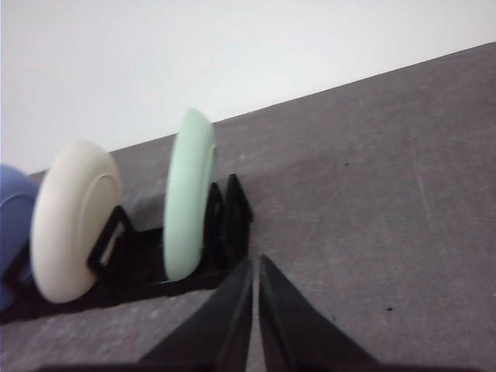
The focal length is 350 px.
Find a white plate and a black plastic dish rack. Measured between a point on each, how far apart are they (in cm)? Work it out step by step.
White plate: at (80, 191), depth ≈ 37.6 cm
Black plastic dish rack: at (133, 274), depth ≈ 46.8 cm
Offset across the image ≈ 11.5 cm
Depth offset = 46.8 − 37.6 = 9.2 cm
Total distance = √(offset across the image² + depth offset²) = √(11.5² + 9.2²) = 14.7 cm
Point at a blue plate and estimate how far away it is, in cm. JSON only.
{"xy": [18, 187], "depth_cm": 46.9}
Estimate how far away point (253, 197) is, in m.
0.529
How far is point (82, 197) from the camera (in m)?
0.380
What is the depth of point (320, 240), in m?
0.421
